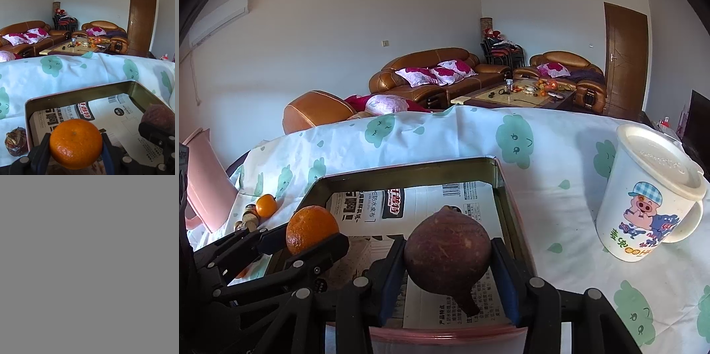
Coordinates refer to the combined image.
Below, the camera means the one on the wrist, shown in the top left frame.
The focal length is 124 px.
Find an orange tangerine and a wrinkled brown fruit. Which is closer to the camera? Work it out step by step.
Orange tangerine: at (76, 143), depth ≈ 9.0 cm
Wrinkled brown fruit: at (17, 141), depth ≈ 13.7 cm
Comparison: 9.0 < 13.7
Closer to the camera: orange tangerine
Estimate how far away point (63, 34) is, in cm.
292.4
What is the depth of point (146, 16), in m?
2.775
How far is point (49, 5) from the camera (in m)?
3.098
